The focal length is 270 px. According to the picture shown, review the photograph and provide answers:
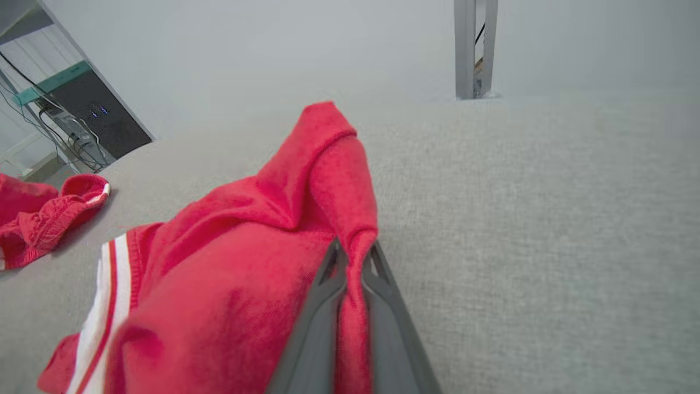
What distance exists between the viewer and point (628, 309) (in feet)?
0.354

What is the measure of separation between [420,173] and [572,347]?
12.9cm

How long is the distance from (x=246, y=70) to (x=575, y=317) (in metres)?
0.679

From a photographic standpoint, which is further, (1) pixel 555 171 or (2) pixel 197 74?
(2) pixel 197 74

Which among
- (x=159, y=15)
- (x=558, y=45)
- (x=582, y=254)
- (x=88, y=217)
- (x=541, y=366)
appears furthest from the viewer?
(x=159, y=15)

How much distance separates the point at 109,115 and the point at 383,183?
141.1 centimetres

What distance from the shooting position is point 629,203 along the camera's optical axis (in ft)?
0.466

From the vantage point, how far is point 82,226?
31.0 cm

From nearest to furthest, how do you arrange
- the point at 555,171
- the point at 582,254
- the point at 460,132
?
the point at 582,254 < the point at 555,171 < the point at 460,132

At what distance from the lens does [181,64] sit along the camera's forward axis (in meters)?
0.641

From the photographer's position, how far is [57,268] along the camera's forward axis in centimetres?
26.4

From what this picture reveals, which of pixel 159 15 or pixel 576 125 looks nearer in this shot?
pixel 576 125

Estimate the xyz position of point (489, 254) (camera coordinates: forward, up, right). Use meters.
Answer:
(0.141, -0.031, 0.074)

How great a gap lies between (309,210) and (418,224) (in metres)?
0.080

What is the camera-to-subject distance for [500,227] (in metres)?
0.151

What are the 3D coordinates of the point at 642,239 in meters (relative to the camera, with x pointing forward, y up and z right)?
(0.126, -0.022, 0.146)

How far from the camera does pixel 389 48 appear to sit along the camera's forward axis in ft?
1.611

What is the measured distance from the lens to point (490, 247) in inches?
5.65

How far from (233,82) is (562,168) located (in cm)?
67.2

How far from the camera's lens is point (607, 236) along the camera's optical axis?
132 millimetres

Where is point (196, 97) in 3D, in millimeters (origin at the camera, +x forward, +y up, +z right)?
(707, 260, -399)

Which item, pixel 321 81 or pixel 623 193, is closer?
pixel 623 193

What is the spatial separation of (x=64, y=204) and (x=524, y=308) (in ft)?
1.347
